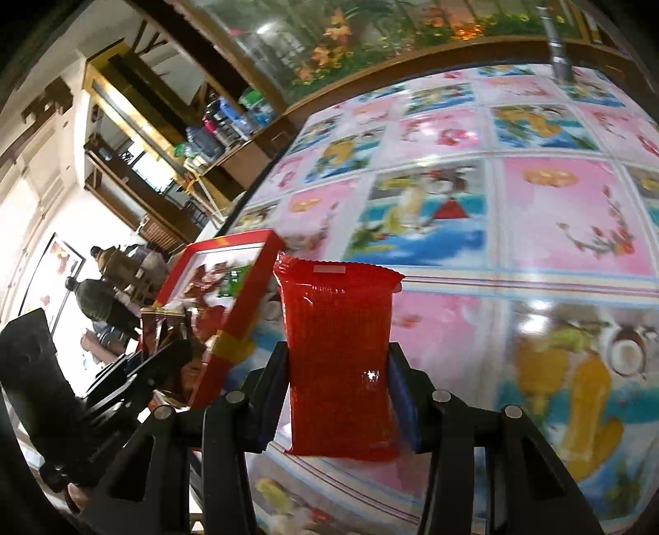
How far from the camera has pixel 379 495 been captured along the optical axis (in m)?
0.10

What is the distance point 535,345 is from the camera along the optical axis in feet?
0.35

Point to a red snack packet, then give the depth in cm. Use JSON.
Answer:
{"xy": [338, 354], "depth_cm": 10.8}

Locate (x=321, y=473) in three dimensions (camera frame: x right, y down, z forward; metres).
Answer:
(-0.010, 0.122, 0.129)

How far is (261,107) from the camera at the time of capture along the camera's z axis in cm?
119.9

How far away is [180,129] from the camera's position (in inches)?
61.15

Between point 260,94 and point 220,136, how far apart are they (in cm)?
50.9

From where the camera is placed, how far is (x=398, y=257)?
195 mm

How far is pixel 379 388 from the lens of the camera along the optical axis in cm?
10.7

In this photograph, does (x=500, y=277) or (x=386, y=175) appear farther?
(x=386, y=175)

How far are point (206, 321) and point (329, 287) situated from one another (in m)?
0.20

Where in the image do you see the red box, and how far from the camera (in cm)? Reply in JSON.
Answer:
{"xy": [235, 325], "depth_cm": 23.4}

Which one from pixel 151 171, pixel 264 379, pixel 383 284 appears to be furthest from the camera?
pixel 151 171

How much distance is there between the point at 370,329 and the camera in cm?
10.9

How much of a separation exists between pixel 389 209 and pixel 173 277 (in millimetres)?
391

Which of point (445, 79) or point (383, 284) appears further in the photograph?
point (445, 79)

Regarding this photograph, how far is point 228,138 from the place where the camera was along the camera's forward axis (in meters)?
1.47

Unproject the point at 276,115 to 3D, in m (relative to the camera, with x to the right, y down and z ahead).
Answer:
(-0.358, -1.006, 1.244)

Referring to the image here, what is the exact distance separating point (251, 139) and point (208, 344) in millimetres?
1490
